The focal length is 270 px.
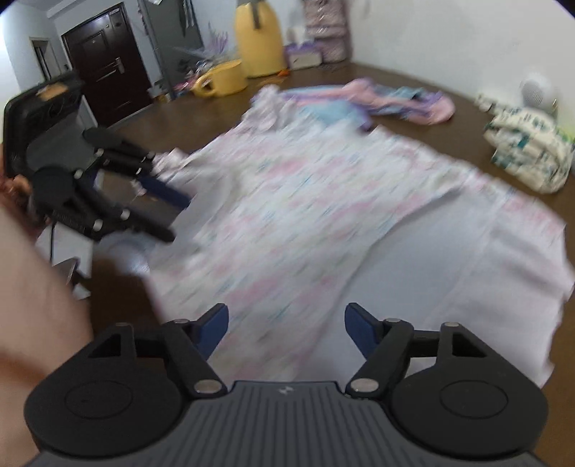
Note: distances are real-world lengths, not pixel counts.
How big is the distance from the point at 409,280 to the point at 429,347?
0.12 meters

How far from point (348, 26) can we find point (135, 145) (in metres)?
0.82

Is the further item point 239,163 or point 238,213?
point 239,163

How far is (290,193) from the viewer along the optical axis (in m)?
0.28

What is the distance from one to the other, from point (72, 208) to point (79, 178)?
27 millimetres

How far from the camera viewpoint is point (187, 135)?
1.533 feet

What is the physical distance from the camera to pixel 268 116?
0.40m

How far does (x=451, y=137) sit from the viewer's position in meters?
0.34

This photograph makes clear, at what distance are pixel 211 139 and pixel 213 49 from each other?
93.97 inches

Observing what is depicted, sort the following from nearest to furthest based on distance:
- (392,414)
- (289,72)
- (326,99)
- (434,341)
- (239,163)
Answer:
(392,414) → (434,341) → (239,163) → (326,99) → (289,72)

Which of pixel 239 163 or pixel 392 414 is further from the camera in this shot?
pixel 239 163

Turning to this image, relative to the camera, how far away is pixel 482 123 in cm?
36.8

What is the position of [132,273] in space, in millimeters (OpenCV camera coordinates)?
(-164, 32, 250)

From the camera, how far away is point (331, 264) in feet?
0.71

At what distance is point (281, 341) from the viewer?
181 mm

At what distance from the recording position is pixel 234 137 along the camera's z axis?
40.7cm

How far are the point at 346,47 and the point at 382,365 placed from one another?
979mm

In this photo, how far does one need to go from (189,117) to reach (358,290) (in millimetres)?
553

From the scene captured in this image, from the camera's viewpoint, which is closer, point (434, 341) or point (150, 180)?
point (434, 341)

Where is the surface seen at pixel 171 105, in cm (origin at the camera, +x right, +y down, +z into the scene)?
(-34.7, -41.2, 67.3)

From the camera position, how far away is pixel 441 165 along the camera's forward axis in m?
0.29

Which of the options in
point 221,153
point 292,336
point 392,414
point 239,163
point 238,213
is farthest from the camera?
point 221,153

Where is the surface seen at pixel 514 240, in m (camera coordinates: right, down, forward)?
(0.207, -0.003, 0.180)
